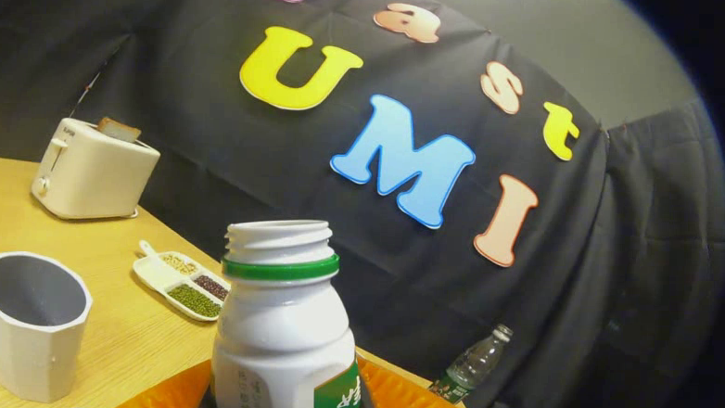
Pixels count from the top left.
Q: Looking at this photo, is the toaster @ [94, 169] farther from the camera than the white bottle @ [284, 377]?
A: yes
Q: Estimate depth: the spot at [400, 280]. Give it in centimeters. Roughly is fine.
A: roughly 76 cm
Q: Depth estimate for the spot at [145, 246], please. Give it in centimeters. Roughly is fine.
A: roughly 42 cm
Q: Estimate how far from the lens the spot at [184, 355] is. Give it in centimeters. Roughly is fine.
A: roughly 24 cm
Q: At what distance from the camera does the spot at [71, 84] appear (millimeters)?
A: roughly 603 mm
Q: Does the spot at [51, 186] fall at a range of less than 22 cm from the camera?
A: no
